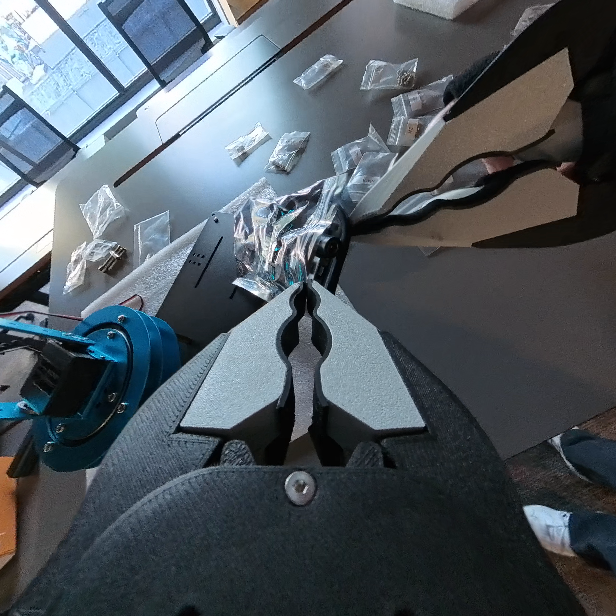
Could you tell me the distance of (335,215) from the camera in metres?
0.146

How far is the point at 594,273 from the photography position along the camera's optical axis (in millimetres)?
175

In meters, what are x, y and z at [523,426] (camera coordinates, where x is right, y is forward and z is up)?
(0.133, 0.161, -0.073)

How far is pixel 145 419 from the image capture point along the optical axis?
6.7 cm

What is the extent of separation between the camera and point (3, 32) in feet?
6.691

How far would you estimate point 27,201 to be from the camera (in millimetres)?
1662

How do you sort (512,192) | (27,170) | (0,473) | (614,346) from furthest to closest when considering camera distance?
(27,170)
(0,473)
(614,346)
(512,192)

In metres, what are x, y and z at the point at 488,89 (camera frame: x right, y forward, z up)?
(0.070, 0.101, 0.086)

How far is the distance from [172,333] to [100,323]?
0.192ft

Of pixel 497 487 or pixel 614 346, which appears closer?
pixel 497 487

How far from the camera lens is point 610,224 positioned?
11.3 cm

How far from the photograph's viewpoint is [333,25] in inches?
15.60

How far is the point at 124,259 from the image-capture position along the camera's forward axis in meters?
0.374

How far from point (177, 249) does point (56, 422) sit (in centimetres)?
21.1

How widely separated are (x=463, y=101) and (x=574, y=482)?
1273 mm

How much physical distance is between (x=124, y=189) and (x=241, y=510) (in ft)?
1.832

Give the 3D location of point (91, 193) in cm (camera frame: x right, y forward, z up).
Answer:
(-40.9, 48.6, 21.6)

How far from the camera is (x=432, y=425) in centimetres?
6.5

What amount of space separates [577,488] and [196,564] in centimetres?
131.1

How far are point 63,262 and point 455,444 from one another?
1.940 feet

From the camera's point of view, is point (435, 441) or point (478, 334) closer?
point (435, 441)

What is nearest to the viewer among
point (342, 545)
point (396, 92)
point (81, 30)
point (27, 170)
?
point (342, 545)

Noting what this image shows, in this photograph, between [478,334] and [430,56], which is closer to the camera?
[478,334]
